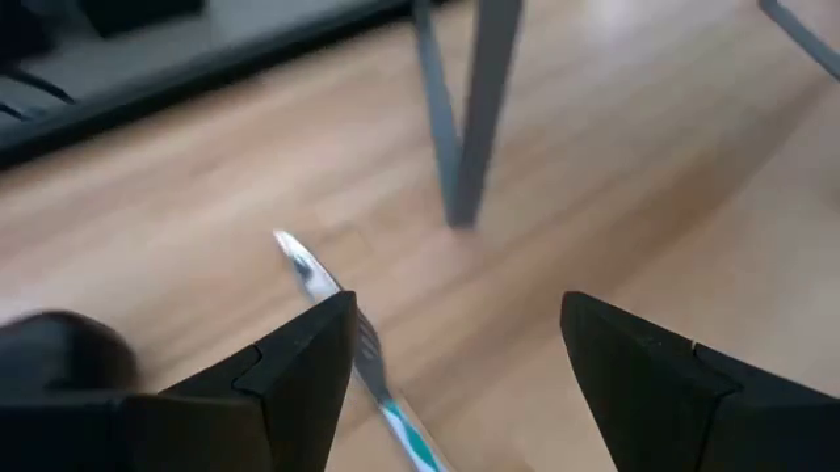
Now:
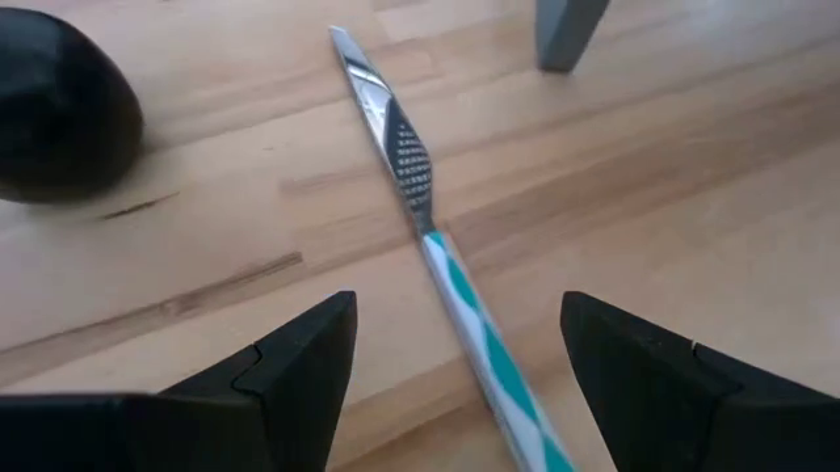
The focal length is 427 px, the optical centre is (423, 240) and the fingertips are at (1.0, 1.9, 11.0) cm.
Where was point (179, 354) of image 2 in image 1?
out of view
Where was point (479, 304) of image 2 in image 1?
[436, 462]
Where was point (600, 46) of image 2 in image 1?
[497, 190]
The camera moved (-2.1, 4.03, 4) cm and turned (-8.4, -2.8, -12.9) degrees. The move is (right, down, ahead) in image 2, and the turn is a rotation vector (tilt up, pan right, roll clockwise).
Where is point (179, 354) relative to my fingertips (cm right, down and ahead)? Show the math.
Match in image 1: out of view, so can't triangulate
Depth by eye ≈ 12.7 cm
Right of the camera ≈ -7.4 cm
Down from the camera ≈ 3.5 cm
Offset = (right, down, depth) − fingertips = (-7.4, 3.5, 12.7) − (1.0, 1.9, 11.0) = (-8.4, 1.6, 1.7) cm
Between the fingers? no
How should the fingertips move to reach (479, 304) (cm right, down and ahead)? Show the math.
Match in image 1: (436, 462)
Lens distortion: small
With the camera's turn undone = (436, 462) rotated by (8.4, 2.8, 12.9) degrees = (415, 388)
Parallax in y = 388 − 304 = 84 px
Pixels from centre = 388 − 240 = 148 px
Depth = (focal length × move down − pixels from centre × move ahead) / parallax = (427 × 4.03 − 148 × 4) / 84 = (1720.81 − 592) / 84 = 1128.81 / 84 = 13.4 cm
Right of the camera = (x − centre x) × depth / focal length = (479 − 423) × 13.4 / 427 = 1.8 cm
Down from the camera = (y − centre y) × depth / focal length = (304 − 240) × 13.4 / 427 = 2.0 cm
Offset = (right, down, depth) − fingertips = (1.8, 2.0, 13.4) − (1.0, 1.9, 11.0) = (0.8, 0.1, 2.4) cm
Between the fingers? no
